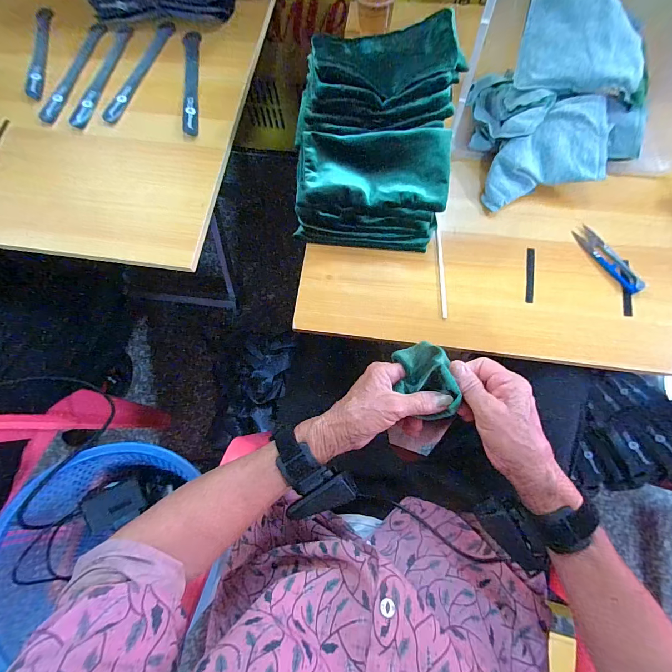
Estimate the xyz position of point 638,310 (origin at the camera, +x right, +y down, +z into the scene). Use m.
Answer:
(0.362, -0.030, 0.413)

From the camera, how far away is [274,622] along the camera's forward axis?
25.9 cm

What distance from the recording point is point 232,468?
1.095 feet

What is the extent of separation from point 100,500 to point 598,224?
0.772 metres

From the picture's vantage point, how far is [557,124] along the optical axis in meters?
0.437

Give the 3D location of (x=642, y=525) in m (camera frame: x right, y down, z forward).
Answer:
(0.681, 0.421, 0.764)

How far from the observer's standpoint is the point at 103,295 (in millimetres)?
886

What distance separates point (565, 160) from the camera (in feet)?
1.433

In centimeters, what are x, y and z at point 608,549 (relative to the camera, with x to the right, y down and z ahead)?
(22.9, 17.9, 28.9)

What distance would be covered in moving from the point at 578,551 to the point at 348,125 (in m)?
0.498

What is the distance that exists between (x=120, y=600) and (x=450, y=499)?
34.5 cm

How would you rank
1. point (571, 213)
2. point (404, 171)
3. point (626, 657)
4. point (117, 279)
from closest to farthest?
point (626, 657) → point (404, 171) → point (571, 213) → point (117, 279)

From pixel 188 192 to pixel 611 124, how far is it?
557mm

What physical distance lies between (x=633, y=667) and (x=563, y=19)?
668 mm

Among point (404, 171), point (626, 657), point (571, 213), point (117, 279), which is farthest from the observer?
point (117, 279)

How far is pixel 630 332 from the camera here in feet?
1.349

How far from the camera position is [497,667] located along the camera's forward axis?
295mm

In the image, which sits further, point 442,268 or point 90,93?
point 90,93

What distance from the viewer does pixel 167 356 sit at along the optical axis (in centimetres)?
93.3

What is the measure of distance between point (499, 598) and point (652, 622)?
13.0cm

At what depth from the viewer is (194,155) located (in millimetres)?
484

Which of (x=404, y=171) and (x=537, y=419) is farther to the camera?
(x=404, y=171)

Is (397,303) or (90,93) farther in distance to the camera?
(90,93)
